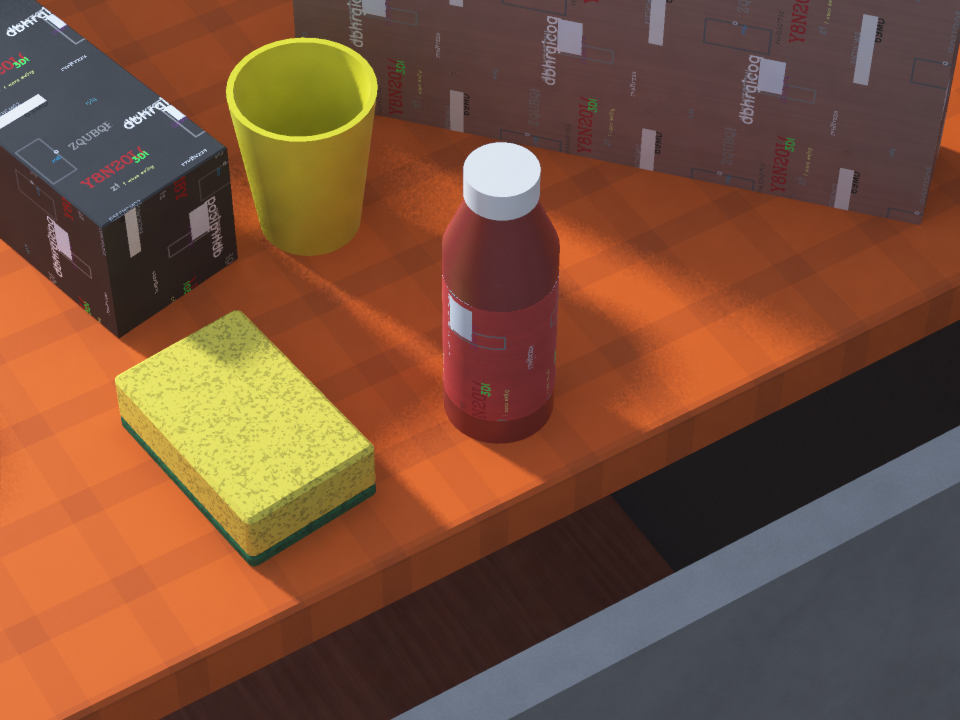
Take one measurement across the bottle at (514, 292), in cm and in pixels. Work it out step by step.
Real size ≈ 4.6 cm
Edges: (442, 292), (557, 292)
Apparent size = 557 − 442 = 115 px
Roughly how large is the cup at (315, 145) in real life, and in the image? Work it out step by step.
Real size ≈ 9.6 cm
Edges: (288, 39), (342, 245)
Apparent size = √((342 − 288)² + (245 − 39)²) = 213 px
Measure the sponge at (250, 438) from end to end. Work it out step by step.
Real size ≈ 10.2 cm
Edges: (168, 348), (327, 522)
Apparent size = √((327 − 168)² + (522 − 348)²) = 236 px
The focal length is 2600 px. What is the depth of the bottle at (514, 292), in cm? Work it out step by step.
Distance = focal length × real size / apparent size = 2600 × 4.6 / 115 = 104.0 cm
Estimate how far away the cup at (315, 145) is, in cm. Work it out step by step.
Distance = focal length × real size / apparent size = 2600 × 9.6 / 213 = 117.2 cm
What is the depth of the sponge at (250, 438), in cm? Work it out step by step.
Distance = focal length × real size / apparent size = 2600 × 10.2 / 236 = 112.4 cm
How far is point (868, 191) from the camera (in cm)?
117.6
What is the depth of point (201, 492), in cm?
106.0
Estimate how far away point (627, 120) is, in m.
1.186
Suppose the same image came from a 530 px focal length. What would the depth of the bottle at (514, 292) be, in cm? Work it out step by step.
Distance = focal length × real size / apparent size = 530 × 4.6 / 115 = 21.2 cm
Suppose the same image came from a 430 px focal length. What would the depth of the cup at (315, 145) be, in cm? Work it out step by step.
Distance = focal length × real size / apparent size = 430 × 9.6 / 213 = 19.4 cm
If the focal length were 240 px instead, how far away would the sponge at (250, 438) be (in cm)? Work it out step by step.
Distance = focal length × real size / apparent size = 240 × 10.2 / 236 = 10.4 cm
